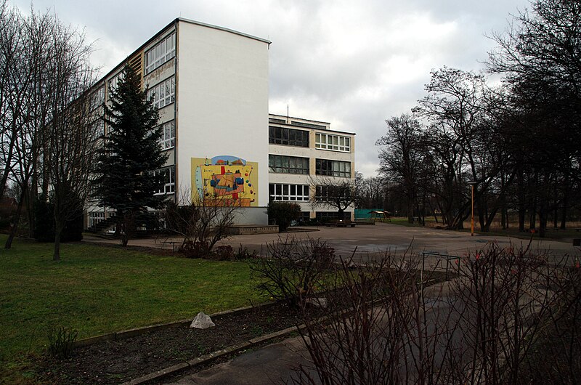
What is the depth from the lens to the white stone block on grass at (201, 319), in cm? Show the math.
Opposite edges: (189, 325), (215, 325)
Actual size across the view ~ 39.0 cm
Size in the image = 215 - 189 = 26 px
Focal length ~ 400 px
Depth = focal length * actual size / size in the image = 400 * 39.0 / 26 = 600.0 cm
